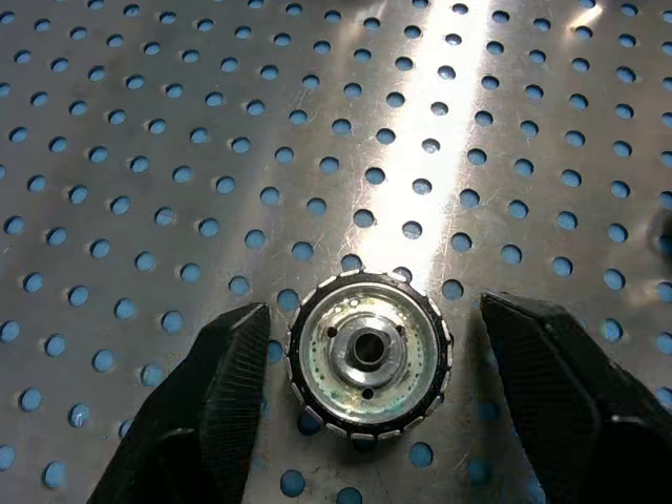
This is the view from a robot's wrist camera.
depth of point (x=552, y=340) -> 7.3 centimeters
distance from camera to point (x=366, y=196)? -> 13.0 centimeters
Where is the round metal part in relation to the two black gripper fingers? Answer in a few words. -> Between the two fingers
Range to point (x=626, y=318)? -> 11.7 centimeters
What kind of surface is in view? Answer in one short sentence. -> It is a shiny metal sheet with rows of round holes.
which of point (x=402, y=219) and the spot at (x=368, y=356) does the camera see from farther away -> Point (x=402, y=219)
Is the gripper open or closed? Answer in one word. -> Open
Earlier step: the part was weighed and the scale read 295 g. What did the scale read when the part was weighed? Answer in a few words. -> 295 g
